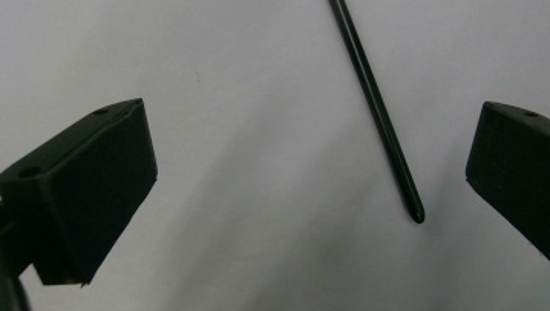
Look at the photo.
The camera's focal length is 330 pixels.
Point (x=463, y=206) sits 12.5 cm from the camera.
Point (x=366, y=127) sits 13.0 cm from the camera.
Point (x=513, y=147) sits 7.5 cm from the camera.
